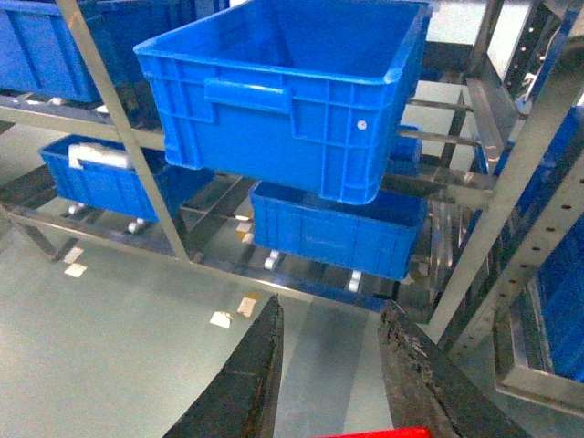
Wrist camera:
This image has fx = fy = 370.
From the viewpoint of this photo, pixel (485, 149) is 663 millimeters away.
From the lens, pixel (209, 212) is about 1052 millimeters away.
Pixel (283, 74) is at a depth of 394 millimeters.
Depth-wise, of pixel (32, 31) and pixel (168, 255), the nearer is pixel (32, 31).
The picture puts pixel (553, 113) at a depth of 436 millimeters.
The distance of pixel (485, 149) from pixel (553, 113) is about 230 millimeters.
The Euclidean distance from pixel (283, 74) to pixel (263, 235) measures 626 millimeters.
